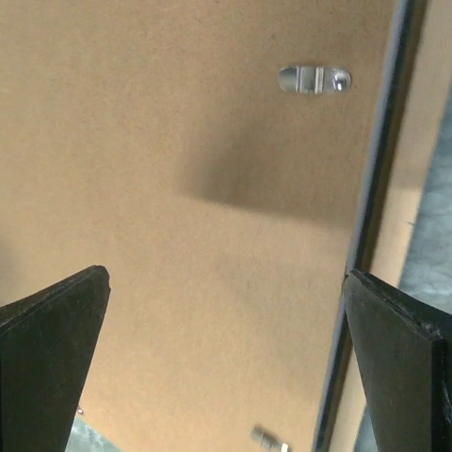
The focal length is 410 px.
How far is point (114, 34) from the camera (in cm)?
19.1
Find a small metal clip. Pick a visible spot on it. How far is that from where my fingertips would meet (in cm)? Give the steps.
Where the fingertips would meet: pixel (226, 275), depth ≈ 14.9 cm
Small metal clip: pixel (302, 79), depth ≈ 15.6 cm
Ahead = object depth − fingertip depth = 15.6 − 14.9 = 0.7 cm
Right of the fingertips ≈ 2.9 cm
Down from the fingertips ≈ -7.4 cm
Total distance = √(ahead² + right² + down²) = √(0.7² + 2.9² + (-7.4)²) = 8.0 cm
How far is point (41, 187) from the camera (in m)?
0.257
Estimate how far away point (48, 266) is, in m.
0.284
